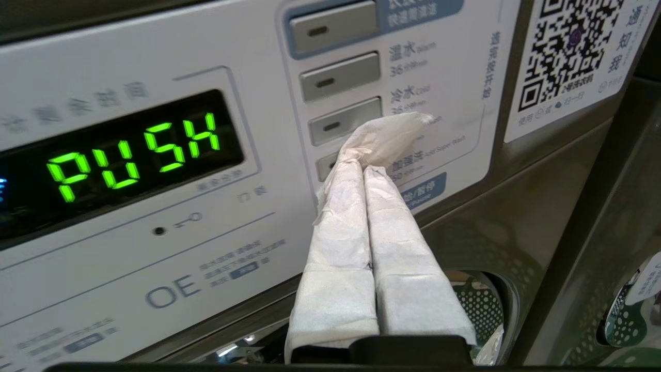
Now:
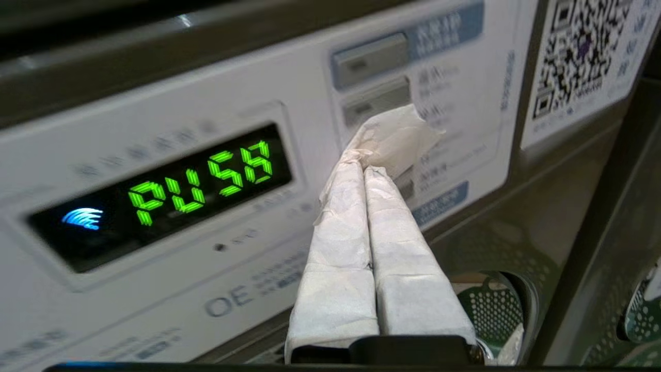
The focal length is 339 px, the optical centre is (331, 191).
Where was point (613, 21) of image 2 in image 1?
[607, 10]
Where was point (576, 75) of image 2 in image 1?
[566, 66]
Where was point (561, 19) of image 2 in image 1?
[551, 3]
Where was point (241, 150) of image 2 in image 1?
[185, 122]
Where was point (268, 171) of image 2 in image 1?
[216, 148]
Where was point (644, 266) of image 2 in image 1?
[626, 271]
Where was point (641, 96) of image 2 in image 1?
[632, 97]
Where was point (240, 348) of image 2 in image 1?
[191, 342]
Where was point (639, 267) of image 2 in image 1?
[621, 273]
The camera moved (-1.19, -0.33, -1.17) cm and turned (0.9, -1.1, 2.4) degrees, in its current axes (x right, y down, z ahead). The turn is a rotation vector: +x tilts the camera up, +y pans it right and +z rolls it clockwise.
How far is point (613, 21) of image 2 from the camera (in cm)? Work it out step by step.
Match in image 1: (607, 10)
Lens distortion: small
Without the rotation = (607, 10) rotated by (-0.9, 1.1, -2.4) degrees = (608, 2)
Shift in y = 2 - 21 = -19 px
Pixels from centre = 2 - 191 = -189 px
Depth = (focal length × move down - pixels from centre × move ahead) / shift = (339 × (-0.33) - (-189) × (-1.17)) / (-19) = (-111.87 - 221.13) / (-19) = -333 / (-19) = 17.5 cm
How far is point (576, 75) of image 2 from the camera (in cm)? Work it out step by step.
Match in image 1: (566, 66)
Lens distortion: small
Without the rotation = (566, 66) rotated by (-0.9, 1.1, -2.4) degrees = (569, 60)
Shift in y = 60 - 75 = -15 px
Pixels from centre = 60 - 191 = -131 px
Depth = (focal length × move down - pixels from centre × move ahead) / shift = (339 × (-0.33) - (-131) × (-1.17)) / (-15) = (-111.87 - 153.27) / (-15) = -265.14 / (-15) = 17.7 cm
